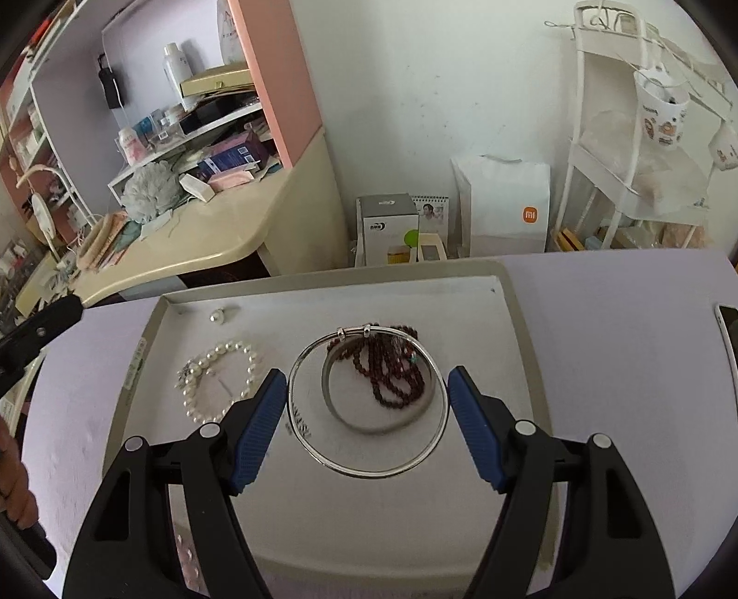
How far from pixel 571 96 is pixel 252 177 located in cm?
72.1

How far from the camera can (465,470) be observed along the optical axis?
12.6cm

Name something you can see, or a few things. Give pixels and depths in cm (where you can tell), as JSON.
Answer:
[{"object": "thin silver bangle", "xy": [369, 473]}, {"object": "phone", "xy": [730, 332]}, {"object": "pearl bracelet", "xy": [221, 383]}, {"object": "white bag", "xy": [508, 207], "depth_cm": 59.7}, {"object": "wider silver band", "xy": [369, 424]}, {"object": "shallow white tray", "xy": [156, 322], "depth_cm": 21.3}]

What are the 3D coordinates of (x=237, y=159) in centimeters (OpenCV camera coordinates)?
(-21.7, -23.2, 39.5)

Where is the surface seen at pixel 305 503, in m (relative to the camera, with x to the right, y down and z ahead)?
(-0.035, 0.115, 0.127)

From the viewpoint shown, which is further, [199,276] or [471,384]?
[199,276]

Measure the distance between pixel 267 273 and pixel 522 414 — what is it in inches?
14.30

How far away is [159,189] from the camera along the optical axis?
15.72 inches

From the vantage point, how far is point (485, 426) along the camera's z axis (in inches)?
2.92

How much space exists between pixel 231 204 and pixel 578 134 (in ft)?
2.32

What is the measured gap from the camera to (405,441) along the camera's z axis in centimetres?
14.3

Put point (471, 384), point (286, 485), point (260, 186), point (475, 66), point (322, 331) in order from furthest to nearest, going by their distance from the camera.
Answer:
1. point (475, 66)
2. point (260, 186)
3. point (322, 331)
4. point (286, 485)
5. point (471, 384)

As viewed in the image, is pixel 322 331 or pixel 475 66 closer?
pixel 322 331

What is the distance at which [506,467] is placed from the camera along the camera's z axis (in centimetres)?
5.9

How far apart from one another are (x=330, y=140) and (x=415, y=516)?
702 millimetres

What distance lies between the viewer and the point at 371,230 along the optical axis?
0.45 meters

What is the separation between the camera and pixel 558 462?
58mm

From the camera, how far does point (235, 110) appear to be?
366mm
